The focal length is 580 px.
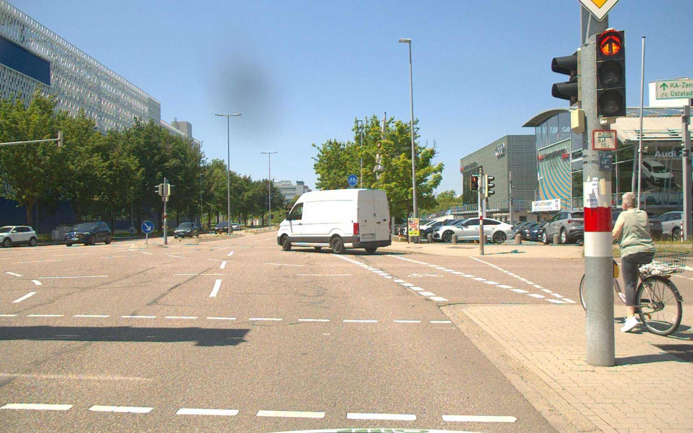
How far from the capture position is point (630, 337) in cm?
729

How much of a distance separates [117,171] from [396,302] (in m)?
61.8

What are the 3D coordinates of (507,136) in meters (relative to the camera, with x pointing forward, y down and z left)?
(75.75, -9.48, -20.14)

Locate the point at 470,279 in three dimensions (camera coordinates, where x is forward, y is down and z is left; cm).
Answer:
(1373, 148, -278)

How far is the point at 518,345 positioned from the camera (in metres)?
6.76

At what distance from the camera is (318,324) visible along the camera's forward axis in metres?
8.24

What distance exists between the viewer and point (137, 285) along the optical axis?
12.4 meters

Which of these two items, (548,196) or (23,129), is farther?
(548,196)

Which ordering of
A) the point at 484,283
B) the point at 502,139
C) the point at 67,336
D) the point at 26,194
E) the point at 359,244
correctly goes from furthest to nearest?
1. the point at 502,139
2. the point at 26,194
3. the point at 359,244
4. the point at 484,283
5. the point at 67,336

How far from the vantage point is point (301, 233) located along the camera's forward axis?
83.1 ft

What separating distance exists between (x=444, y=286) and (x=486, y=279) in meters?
1.85

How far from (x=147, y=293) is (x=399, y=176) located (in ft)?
78.8

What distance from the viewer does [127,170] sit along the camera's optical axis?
66524 mm

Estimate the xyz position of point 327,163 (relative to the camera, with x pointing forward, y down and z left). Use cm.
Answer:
(6688, -539, 279)

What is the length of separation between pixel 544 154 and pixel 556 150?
10.3 ft

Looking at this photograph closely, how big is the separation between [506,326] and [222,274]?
8.83 m

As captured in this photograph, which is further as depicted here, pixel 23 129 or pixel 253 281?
pixel 23 129

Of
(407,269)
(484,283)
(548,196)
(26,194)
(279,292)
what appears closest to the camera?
(279,292)

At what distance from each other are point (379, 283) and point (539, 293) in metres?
3.41

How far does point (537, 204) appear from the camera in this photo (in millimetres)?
60750

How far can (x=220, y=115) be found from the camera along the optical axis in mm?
50832

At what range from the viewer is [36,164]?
5147cm
